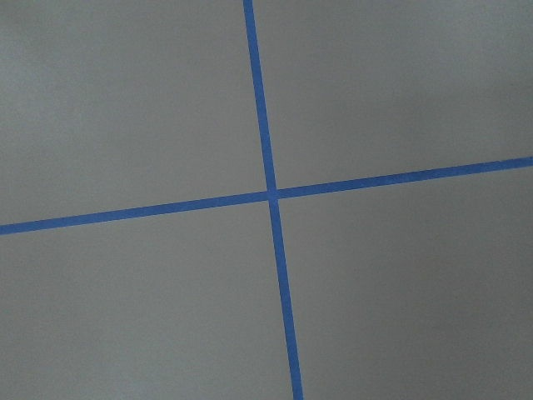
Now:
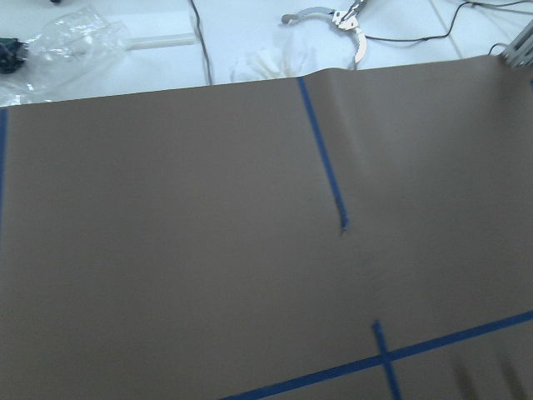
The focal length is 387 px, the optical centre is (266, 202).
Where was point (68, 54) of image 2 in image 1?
out of view
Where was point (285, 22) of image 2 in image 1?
out of view
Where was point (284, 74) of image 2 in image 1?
out of view
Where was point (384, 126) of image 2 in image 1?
out of view
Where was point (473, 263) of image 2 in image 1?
out of view
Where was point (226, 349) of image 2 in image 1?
[483, 119]
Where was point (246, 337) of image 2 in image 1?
[505, 109]
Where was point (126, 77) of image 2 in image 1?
out of view
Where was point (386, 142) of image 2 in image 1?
out of view
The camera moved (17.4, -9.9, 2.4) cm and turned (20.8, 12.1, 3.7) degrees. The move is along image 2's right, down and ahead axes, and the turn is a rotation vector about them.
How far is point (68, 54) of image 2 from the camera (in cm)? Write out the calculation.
Same point in image 1: out of view, so can't triangulate
Depth ≈ 65.5 cm
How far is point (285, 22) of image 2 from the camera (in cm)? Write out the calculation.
Same point in image 1: out of view, so can't triangulate
Depth ≈ 76.6 cm
